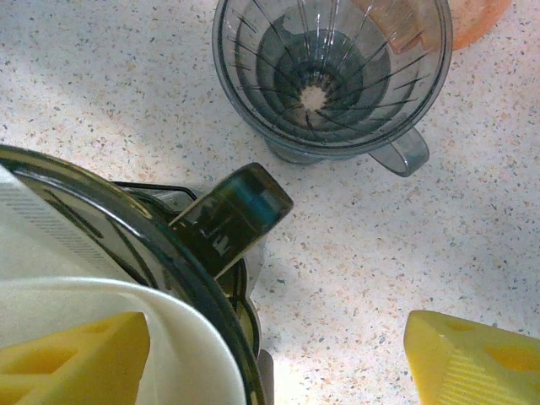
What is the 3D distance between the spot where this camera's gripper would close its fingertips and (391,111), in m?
0.117

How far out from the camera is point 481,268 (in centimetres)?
22.3

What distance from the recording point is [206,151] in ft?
0.745

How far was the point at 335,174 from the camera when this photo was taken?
22.6 centimetres

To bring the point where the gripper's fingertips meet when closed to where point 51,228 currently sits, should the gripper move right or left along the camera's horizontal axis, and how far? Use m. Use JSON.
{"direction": "left", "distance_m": 0.050}

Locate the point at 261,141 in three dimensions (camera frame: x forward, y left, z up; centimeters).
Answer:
(22.7, 0.6, 4.4)

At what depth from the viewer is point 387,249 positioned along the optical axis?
225 mm

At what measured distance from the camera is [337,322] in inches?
8.83

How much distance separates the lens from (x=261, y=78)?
17.6 cm

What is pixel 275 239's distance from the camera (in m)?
0.226

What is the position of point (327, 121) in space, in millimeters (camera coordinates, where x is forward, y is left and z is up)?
(191, -33, 49)

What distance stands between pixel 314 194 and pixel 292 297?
7.2 cm

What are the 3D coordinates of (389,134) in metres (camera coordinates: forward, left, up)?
(0.144, -0.052, 0.031)

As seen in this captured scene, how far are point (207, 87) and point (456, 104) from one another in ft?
0.562

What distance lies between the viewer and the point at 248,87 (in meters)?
0.158

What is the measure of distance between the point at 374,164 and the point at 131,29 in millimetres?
193

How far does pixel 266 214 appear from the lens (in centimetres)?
6.7

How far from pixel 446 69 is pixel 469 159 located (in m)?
0.105

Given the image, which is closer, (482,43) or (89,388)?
(89,388)

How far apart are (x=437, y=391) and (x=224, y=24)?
0.156 meters

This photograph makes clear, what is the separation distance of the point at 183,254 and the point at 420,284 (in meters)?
0.210

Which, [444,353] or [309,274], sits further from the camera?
[309,274]

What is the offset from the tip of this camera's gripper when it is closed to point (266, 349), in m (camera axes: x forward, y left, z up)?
(0.132, 0.005, -0.064)

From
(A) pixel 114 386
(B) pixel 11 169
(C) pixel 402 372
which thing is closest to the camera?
(B) pixel 11 169

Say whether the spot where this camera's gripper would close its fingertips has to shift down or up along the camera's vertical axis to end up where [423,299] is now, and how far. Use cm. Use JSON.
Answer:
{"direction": "down", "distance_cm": 2.9}

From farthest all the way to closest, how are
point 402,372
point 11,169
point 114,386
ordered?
point 402,372 > point 114,386 > point 11,169

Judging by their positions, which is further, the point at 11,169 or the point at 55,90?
the point at 55,90
